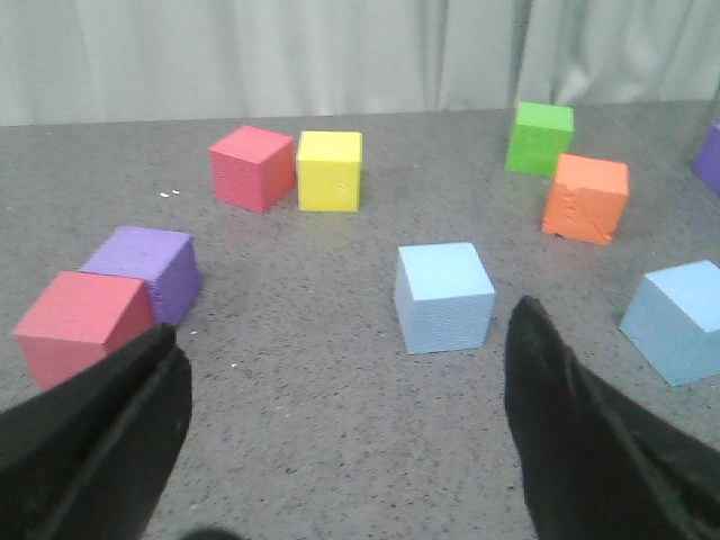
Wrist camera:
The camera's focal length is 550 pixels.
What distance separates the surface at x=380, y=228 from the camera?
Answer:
About 54.6cm
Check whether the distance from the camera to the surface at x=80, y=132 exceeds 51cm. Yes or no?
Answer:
Yes
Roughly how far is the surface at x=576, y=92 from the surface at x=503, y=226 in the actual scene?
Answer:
About 34.3cm
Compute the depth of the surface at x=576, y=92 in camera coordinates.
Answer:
About 78.4cm
